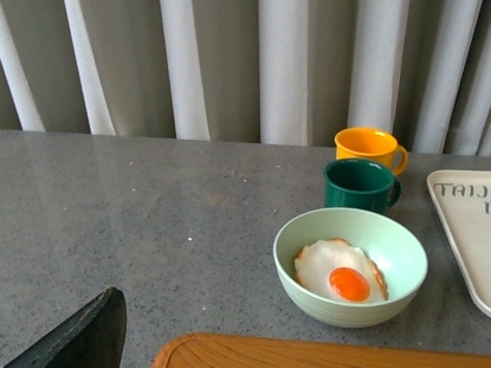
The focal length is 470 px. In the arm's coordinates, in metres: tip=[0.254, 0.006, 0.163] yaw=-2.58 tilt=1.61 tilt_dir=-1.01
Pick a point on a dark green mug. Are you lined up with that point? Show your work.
Dark green mug: at (373, 181)
Spot straight below the gripper: below the picture
Offset right in the picture ≈ 0.113 m
Offset up in the picture ≈ 0.394 m
Picture right, in the arm's axes = (cos(yaw), sin(yaw)) = (cos(-2.58), sin(-2.58)) = (-0.846, -0.533)
Picture up, in the arm's axes = (-sin(yaw), cos(yaw)) = (0.533, -0.846)
Move = offset right × picture right + offset up × picture up = 0.113 × (-0.846, -0.533) + 0.394 × (0.533, -0.846) = (0.114, -0.394) m
New position = tip + move = (0.254, 0.006) + (0.114, -0.394) = (0.368, -0.388) m
Length of the move = √(0.114² + (-0.394)²) = 0.410 m
Lined up (within 0.02 m)? 0.410 ≥ 0.02, so no
